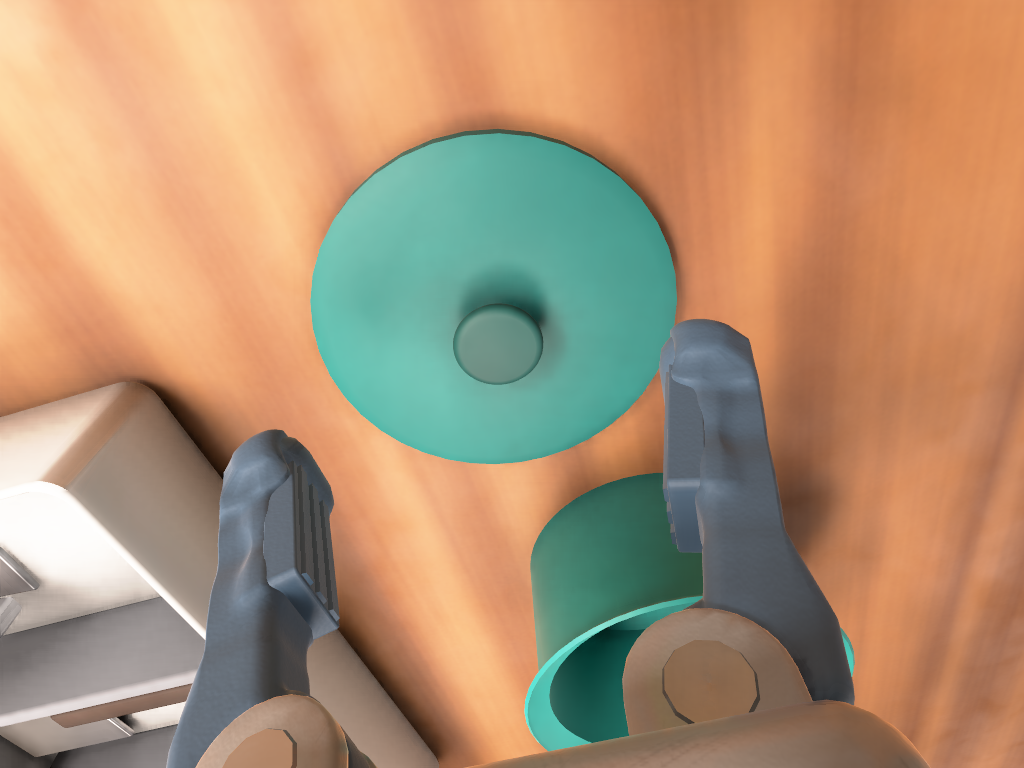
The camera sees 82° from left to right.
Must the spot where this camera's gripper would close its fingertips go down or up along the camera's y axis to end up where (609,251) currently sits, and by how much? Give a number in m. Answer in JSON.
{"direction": "up", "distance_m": 0.044}

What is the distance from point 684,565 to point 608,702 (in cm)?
9.3

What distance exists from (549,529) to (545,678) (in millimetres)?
56

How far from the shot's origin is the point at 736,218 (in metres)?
0.170

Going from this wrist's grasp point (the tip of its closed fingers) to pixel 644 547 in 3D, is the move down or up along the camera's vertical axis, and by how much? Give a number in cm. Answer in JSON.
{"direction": "down", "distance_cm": 4.7}

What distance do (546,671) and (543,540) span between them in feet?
0.178

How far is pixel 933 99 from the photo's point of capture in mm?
155

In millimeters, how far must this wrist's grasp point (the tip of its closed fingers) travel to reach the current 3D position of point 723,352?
49

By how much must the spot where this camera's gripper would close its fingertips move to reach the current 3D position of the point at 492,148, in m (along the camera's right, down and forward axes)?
(0.001, -0.067, 0.026)

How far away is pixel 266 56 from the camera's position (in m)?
0.141

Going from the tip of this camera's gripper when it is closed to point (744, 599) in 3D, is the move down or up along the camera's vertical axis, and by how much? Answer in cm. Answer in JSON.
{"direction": "down", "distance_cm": 1.8}

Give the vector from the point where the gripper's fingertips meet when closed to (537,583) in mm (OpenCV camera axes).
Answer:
(15, 70, 103)

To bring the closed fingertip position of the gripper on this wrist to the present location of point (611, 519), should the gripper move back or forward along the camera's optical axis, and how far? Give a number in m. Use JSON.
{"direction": "forward", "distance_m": 0.088}

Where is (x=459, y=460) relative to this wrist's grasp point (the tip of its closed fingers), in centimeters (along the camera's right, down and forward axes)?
(-1.3, 2.0, 8.4)

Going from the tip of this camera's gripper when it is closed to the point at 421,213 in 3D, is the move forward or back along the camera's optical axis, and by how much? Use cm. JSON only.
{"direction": "forward", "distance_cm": 3.4}

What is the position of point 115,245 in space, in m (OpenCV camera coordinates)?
(-0.111, -0.039, 0.164)

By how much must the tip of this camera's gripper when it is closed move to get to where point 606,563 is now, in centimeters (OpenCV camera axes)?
(3.7, 5.3, 7.4)

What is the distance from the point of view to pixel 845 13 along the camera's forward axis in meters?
0.143

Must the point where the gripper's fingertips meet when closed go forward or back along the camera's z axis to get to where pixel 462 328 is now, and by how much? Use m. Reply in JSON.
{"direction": "forward", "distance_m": 0.040}

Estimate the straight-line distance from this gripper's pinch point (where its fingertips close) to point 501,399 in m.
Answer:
0.068
